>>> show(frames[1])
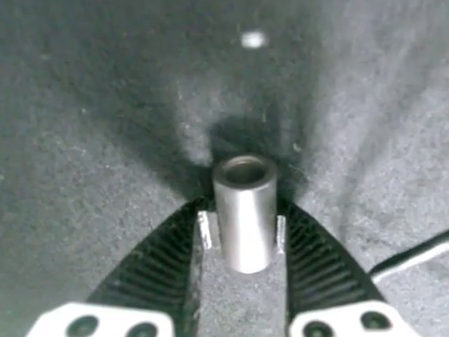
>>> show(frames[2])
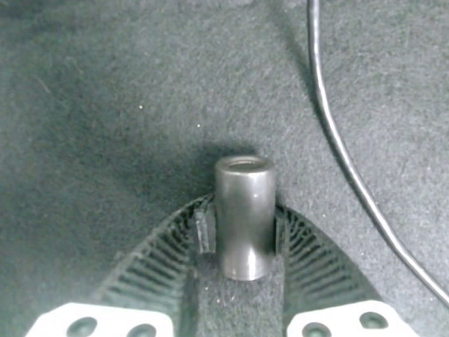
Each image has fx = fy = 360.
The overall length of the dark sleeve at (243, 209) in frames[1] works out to 4.1 cm.
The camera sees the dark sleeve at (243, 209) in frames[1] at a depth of 11.1 cm.
